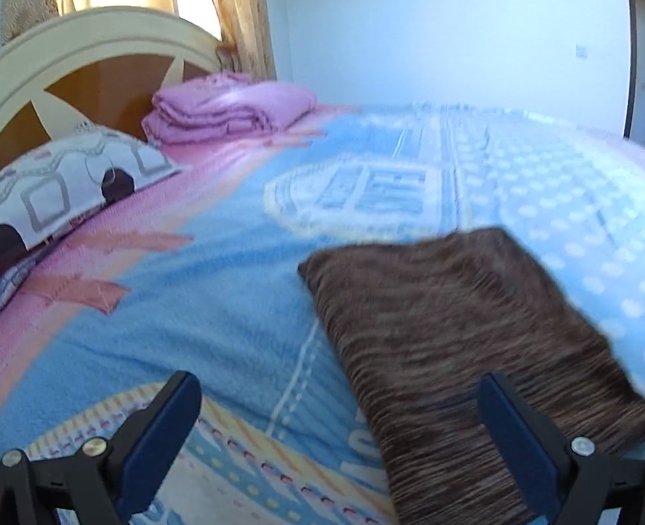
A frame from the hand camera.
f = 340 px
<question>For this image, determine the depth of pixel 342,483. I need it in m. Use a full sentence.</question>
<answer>Measured from the camera, pixel 342,483 is 0.167 m away.</answer>
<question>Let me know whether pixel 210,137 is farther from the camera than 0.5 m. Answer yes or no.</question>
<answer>yes</answer>
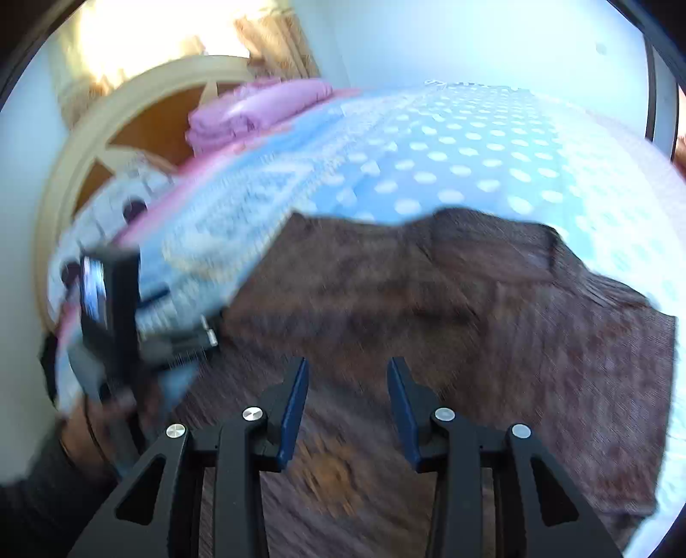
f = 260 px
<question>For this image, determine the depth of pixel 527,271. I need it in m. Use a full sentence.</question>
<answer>Measured from the camera, pixel 527,271 is 0.182 m away.</answer>
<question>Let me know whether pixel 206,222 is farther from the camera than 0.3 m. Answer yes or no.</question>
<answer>yes</answer>
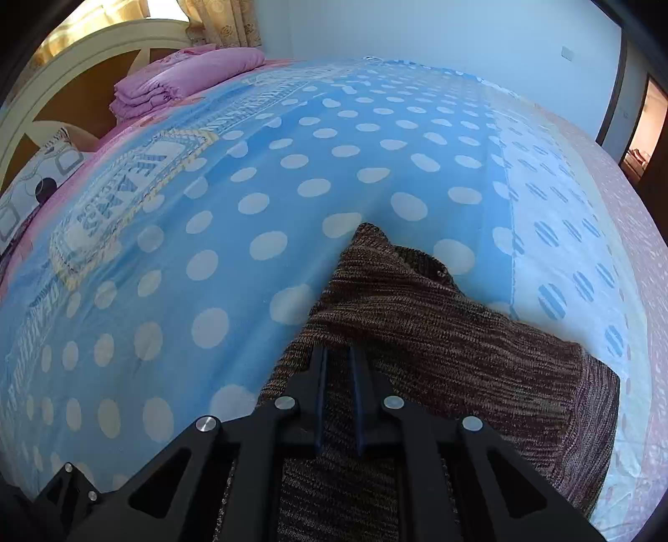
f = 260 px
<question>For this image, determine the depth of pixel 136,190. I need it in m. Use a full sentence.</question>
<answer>Measured from the camera, pixel 136,190 is 0.250 m away.</answer>
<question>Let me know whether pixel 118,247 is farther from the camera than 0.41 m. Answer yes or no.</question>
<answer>no</answer>
